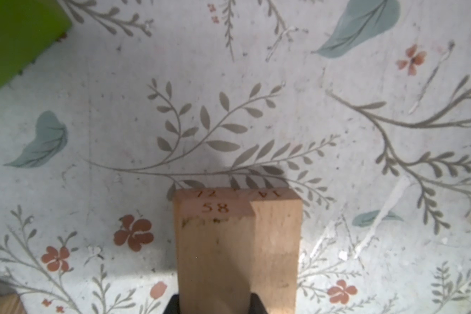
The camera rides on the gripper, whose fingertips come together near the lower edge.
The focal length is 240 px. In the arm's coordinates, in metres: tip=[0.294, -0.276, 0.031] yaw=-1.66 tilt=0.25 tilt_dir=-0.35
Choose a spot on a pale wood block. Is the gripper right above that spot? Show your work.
Pale wood block: at (212, 254)
Where the gripper would land: (212, 310)
Error right in the image ≈ -0.001 m
Error up in the image ≈ 0.029 m
Image right, in the arm's axes = (cos(yaw), sin(yaw)) = (cos(-1.66), sin(-1.66)) = (-0.089, -0.996)
Image up, in the arm's axes = (-sin(yaw), cos(yaw)) = (0.996, -0.089)
Move = error right × image right + error up × image up = -0.001 × (-0.089, -0.996) + 0.029 × (0.996, -0.089) = (0.029, -0.002) m
New position = tip + move = (0.294, -0.276) + (0.029, -0.002) = (0.323, -0.278) m
Length of the move = √(0.029² + (-0.002)²) = 0.029 m
Lined up (within 0.02 m)? 0.029 ≥ 0.02, so no
